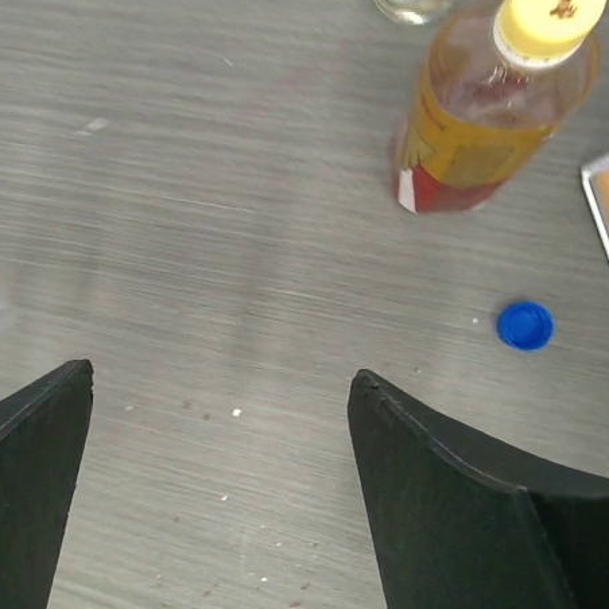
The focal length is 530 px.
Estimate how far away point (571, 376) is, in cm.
33.6
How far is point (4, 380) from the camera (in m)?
0.41
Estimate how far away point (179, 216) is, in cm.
38.4
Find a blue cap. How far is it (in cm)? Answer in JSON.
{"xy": [526, 324], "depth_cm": 33.7}
